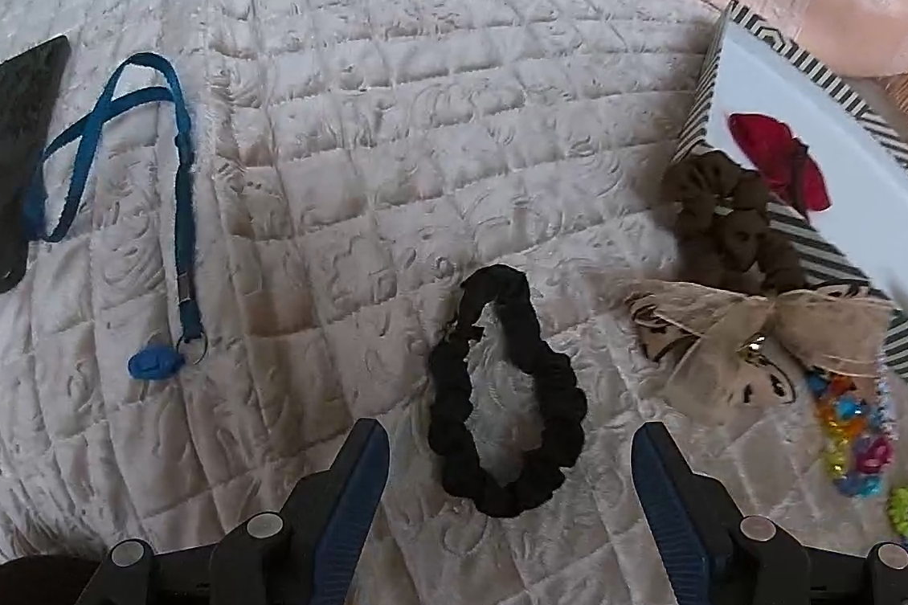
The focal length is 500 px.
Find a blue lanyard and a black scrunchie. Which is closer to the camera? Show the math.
Blue lanyard: pixel (154, 362), depth: about 12.2 cm
Black scrunchie: pixel (503, 286), depth: about 16.7 cm
Depths: 12.2 < 16.7
Closer: blue lanyard
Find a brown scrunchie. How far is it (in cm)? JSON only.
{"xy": [721, 243], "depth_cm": 19.0}
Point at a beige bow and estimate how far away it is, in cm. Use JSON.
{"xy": [730, 344], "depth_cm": 17.1}
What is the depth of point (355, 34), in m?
0.216
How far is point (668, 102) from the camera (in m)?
0.263
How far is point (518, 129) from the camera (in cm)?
21.6
